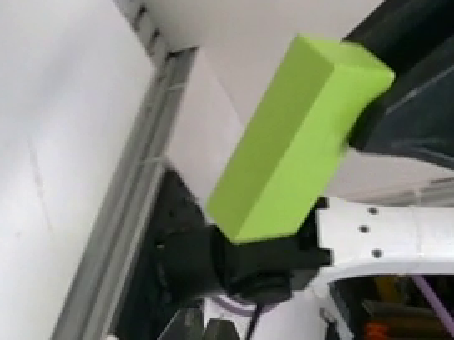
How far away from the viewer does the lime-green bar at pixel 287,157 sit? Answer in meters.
0.150 meters
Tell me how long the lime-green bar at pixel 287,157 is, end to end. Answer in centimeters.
5.5 centimeters
